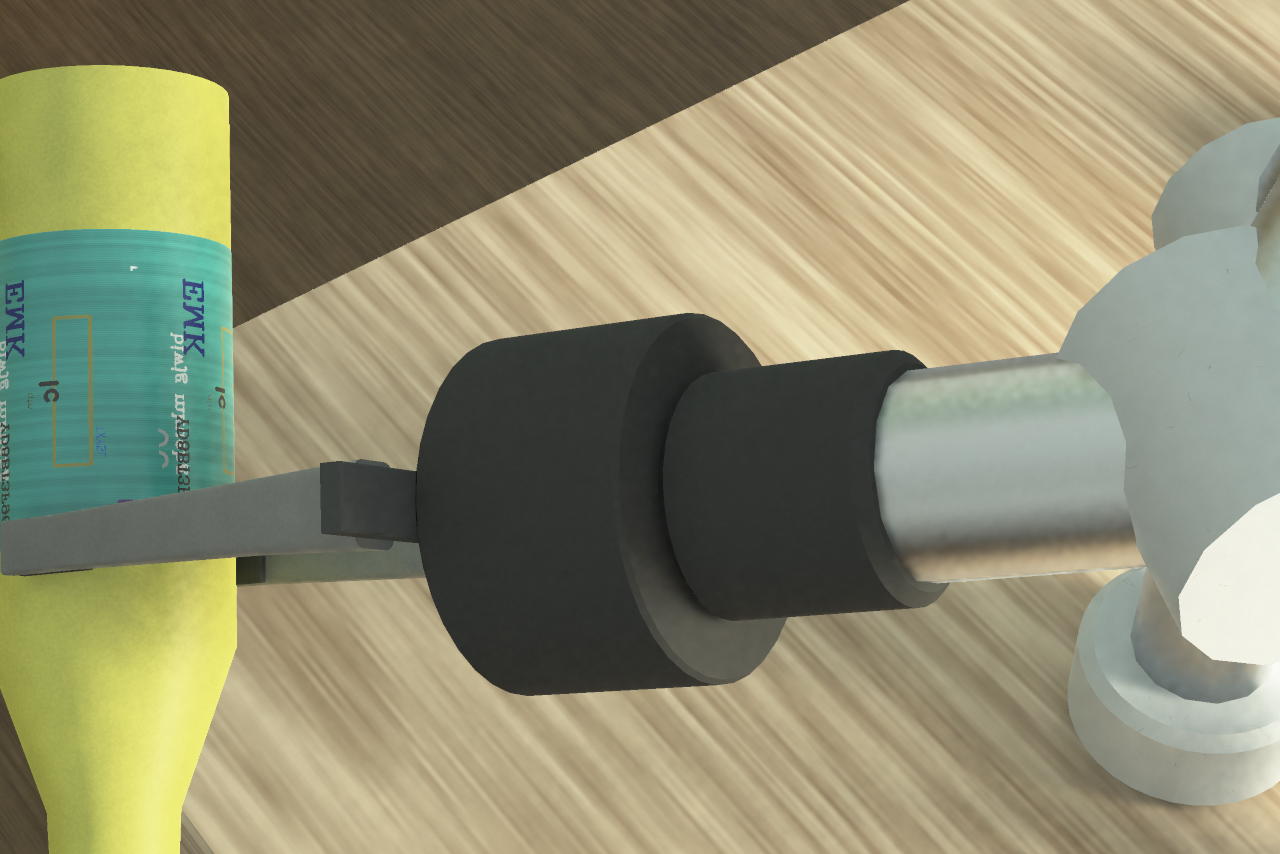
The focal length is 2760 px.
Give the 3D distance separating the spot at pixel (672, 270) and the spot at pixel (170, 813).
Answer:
Approximately 0.385 m.
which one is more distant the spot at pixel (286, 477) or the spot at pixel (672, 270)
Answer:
The spot at pixel (672, 270).
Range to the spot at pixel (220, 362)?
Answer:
Approximately 0.673 m.
